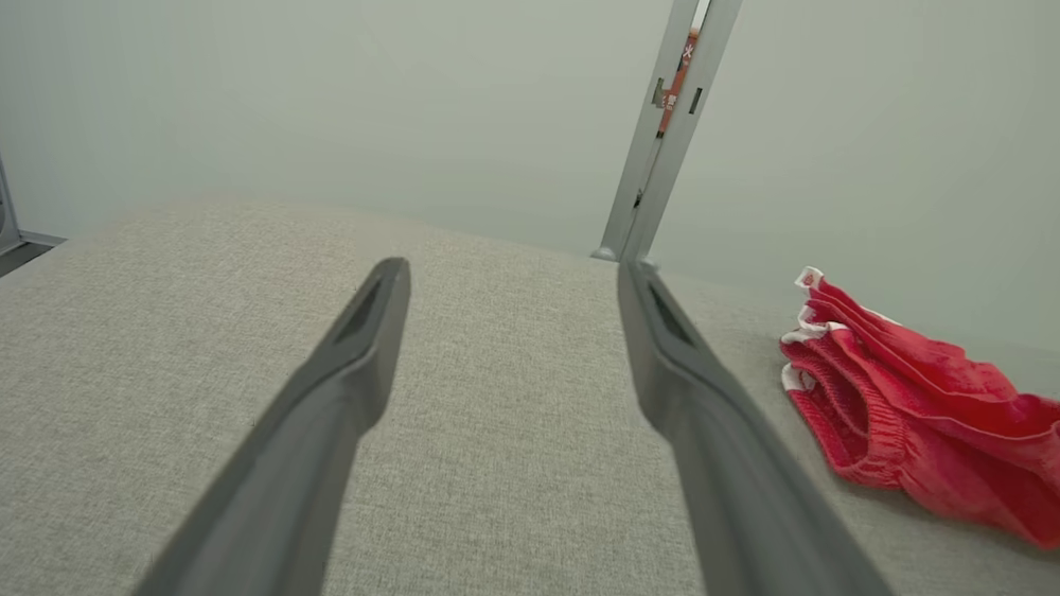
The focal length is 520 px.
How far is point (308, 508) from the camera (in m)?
0.06
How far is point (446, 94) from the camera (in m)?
0.73
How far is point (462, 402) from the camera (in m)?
0.28
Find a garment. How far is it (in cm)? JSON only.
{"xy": [928, 427], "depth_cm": 25.4}
